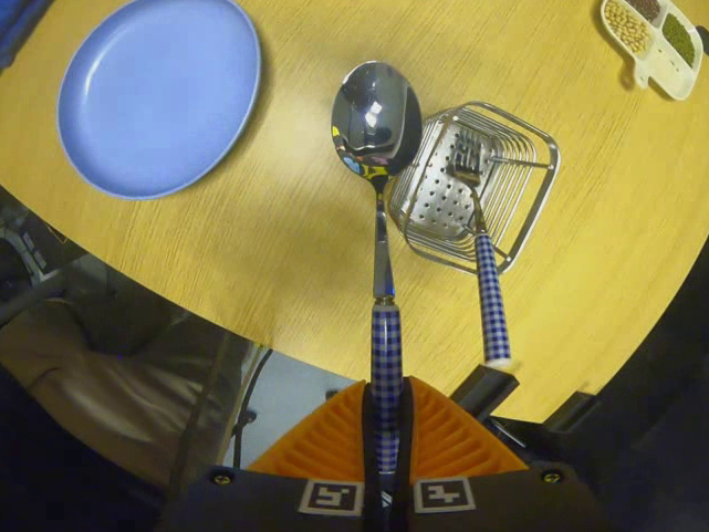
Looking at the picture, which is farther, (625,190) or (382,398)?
(625,190)

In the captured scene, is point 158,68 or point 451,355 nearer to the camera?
point 158,68

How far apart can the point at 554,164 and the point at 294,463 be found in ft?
0.711

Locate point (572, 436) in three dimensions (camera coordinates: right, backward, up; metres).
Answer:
(0.335, -0.443, -0.323)

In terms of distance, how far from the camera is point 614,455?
41.7 centimetres

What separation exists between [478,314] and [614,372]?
272 millimetres

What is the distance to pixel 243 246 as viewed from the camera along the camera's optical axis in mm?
307

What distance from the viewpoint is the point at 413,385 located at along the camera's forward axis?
0.443 ft

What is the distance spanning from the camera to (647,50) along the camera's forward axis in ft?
0.694

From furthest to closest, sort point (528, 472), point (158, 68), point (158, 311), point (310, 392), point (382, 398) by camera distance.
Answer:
point (310, 392) → point (158, 311) → point (158, 68) → point (382, 398) → point (528, 472)

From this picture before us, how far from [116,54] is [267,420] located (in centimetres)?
146.0

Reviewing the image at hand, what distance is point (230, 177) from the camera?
0.285 metres

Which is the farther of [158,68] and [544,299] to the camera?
[544,299]

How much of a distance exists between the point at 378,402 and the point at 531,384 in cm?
35.1

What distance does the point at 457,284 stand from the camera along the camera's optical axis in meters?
0.332

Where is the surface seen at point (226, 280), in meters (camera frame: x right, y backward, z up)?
(-0.118, -0.319, -0.016)

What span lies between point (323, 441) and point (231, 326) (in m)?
0.263

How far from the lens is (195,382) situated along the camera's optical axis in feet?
1.483

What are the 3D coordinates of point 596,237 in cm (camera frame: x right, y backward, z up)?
(25.0, -31.5, 3.1)

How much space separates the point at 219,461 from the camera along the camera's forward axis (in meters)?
0.412

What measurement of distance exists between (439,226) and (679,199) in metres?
0.319

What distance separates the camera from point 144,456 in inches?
11.37

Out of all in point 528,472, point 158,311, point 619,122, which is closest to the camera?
point 528,472
